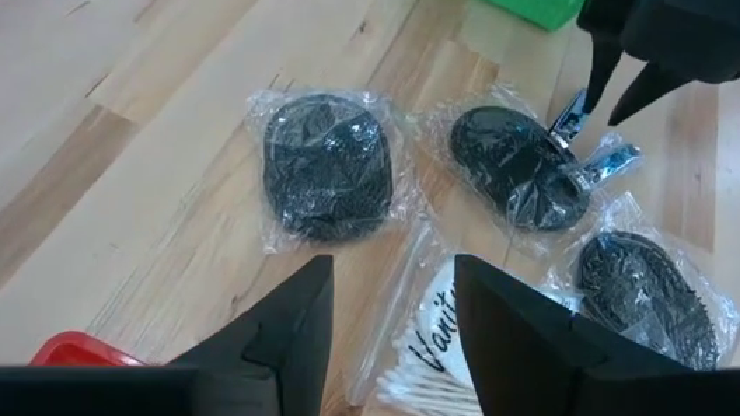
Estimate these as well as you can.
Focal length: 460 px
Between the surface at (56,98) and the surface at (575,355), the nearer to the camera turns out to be the surface at (575,355).
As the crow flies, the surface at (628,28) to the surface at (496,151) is 112 millimeters.
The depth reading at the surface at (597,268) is 271 millimeters.
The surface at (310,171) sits 252 millimeters from the camera.
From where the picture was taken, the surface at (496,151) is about 286 millimeters away.
